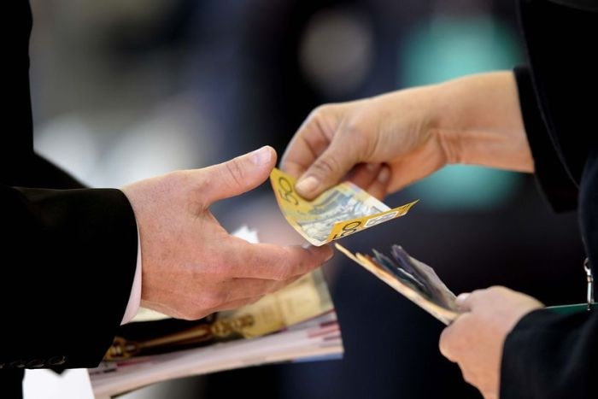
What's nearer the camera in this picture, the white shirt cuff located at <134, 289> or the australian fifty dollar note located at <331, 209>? The white shirt cuff
